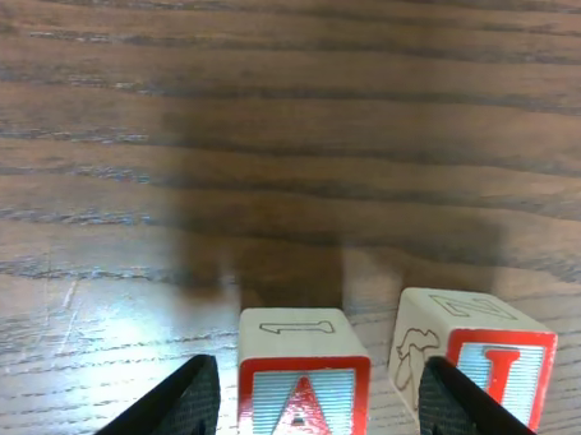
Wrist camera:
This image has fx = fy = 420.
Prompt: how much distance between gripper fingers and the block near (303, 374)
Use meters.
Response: Approx. 0.006 m.

